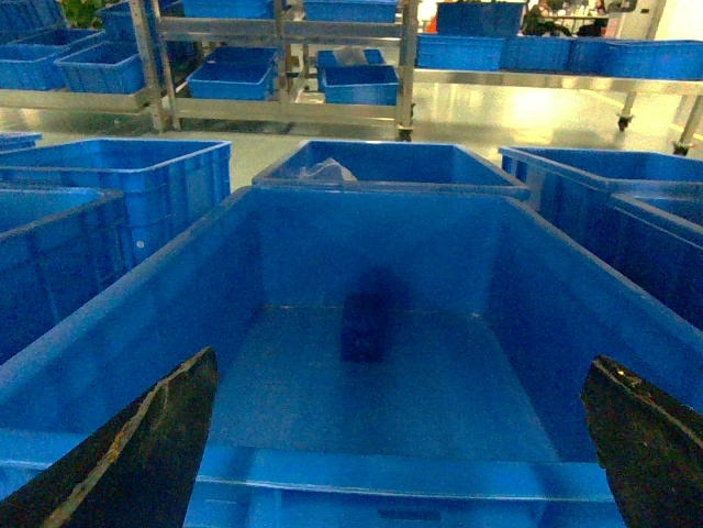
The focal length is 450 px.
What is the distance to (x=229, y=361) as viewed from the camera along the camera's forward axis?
45.0cm

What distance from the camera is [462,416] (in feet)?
1.29

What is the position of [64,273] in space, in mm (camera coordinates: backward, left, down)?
(-414, 279, -1)

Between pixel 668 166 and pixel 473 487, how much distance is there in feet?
3.31

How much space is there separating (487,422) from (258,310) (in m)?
0.30

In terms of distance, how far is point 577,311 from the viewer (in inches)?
12.92

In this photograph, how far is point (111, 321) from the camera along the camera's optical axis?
234mm

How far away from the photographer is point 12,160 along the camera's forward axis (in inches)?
29.80

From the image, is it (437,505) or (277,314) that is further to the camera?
(277,314)

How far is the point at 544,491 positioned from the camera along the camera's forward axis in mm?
138

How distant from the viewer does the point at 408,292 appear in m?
0.56

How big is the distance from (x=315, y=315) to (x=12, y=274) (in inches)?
11.89

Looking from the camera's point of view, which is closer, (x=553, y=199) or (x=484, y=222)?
(x=484, y=222)

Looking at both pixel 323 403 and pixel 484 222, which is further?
pixel 484 222

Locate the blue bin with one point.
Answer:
[375, 226]

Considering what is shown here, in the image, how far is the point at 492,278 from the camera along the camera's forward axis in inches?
20.76

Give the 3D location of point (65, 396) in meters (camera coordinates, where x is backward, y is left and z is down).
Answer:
(-0.199, 0.134, 0.055)

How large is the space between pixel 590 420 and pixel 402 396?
0.33 metres
